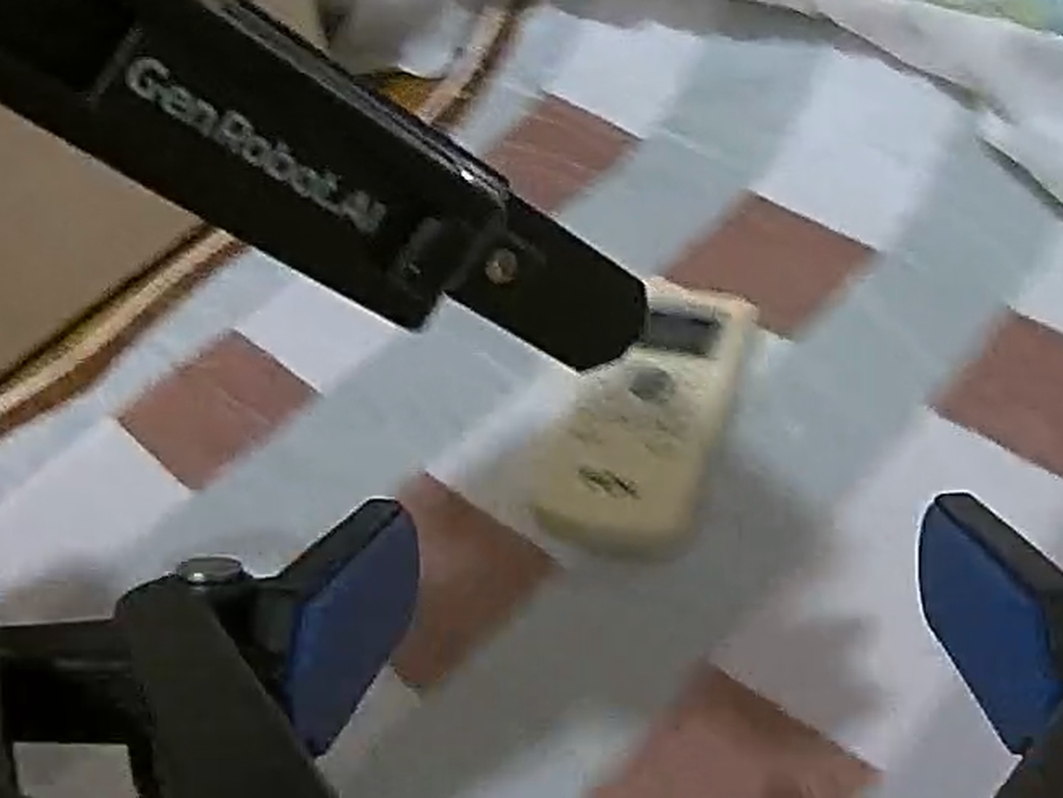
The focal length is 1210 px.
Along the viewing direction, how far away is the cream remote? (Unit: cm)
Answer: ~42.1 cm
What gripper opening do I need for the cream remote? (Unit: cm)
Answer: ~5.6 cm
